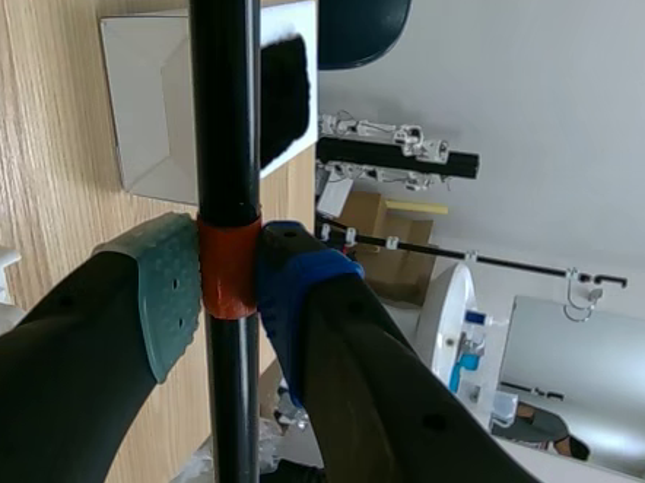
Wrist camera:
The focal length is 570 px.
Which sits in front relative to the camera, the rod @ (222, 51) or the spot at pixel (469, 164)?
rod @ (222, 51)

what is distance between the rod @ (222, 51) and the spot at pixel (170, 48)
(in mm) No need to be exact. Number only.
242

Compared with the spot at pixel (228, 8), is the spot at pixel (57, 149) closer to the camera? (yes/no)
no

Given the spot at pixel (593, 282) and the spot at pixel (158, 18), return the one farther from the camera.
spot at pixel (593, 282)

